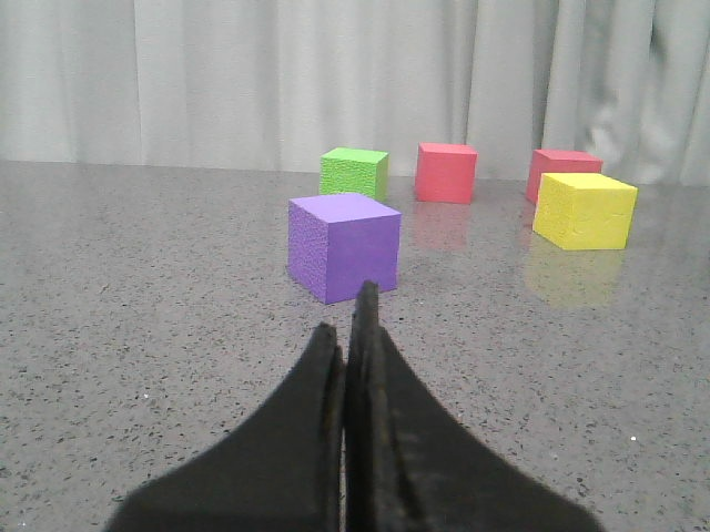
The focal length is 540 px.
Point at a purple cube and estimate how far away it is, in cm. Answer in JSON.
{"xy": [344, 235], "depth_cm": 36.0}
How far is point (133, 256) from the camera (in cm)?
43.2
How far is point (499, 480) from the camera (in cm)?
6.2
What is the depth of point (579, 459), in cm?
24.2
